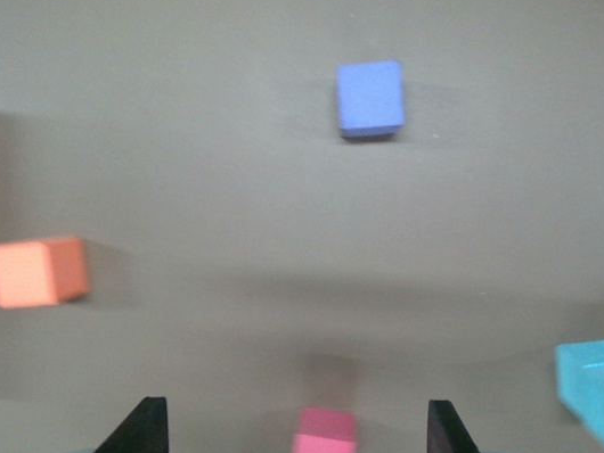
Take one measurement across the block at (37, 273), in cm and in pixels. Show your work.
Actual span ~ 6.6 cm
Edges: (34, 241), (41, 305)
Span in the image = sqrt((41 - 34)**2 + (305 - 241)**2) = 64 px
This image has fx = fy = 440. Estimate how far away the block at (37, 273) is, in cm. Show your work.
Depth = focal length * actual span / span in the image = 440 * 6.6 / 64 = 45.4 cm
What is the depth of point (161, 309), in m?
0.505
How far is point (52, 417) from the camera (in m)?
0.528
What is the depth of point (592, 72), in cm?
45.2
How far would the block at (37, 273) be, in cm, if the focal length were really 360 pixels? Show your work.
Depth = focal length * actual span / span in the image = 360 * 6.6 / 64 = 37.1 cm
